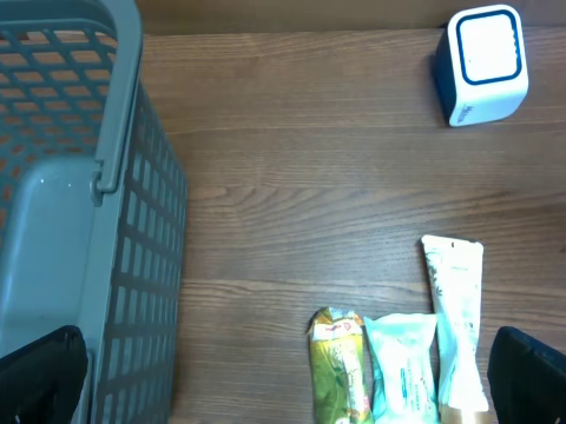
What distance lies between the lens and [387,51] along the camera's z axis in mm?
564

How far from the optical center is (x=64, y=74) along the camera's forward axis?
378 millimetres

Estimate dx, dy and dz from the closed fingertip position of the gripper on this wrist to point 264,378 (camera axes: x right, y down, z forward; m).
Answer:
(-0.020, 0.163, 0.355)

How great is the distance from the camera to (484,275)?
0.47 metres

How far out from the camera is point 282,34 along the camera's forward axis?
23.01 inches

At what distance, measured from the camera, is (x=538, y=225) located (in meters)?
0.48

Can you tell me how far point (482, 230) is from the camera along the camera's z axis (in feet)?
1.58

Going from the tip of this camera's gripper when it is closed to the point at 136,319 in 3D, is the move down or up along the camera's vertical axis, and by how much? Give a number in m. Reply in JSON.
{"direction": "down", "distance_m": 0.053}

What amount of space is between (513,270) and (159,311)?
0.41m

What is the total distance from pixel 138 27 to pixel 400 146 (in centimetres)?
37.0

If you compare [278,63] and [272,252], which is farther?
[278,63]

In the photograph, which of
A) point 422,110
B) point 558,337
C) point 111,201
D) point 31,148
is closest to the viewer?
point 111,201

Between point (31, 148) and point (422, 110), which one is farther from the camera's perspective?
point (422, 110)

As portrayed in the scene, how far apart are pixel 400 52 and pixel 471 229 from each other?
0.907ft

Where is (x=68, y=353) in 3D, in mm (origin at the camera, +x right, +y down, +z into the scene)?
(-48, 32, 84)

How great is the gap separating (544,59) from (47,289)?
0.74 meters

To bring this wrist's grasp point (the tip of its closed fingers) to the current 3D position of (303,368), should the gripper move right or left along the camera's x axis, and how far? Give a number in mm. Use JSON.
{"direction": "right", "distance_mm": 26}

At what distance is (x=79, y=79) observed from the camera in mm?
381

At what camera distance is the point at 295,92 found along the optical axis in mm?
555

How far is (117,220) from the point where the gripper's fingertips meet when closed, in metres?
0.17

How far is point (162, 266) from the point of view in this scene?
37.7 centimetres

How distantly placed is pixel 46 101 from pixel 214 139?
209 mm

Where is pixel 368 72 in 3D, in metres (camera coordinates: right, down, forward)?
(0.124, -0.203, 0.556)

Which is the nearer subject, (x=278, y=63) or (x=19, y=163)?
(x=19, y=163)

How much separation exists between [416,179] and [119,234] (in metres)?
0.39

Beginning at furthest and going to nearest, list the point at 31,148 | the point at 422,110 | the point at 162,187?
the point at 422,110
the point at 31,148
the point at 162,187

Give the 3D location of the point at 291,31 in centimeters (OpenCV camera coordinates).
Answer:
(1.3, -27.7, 58.5)
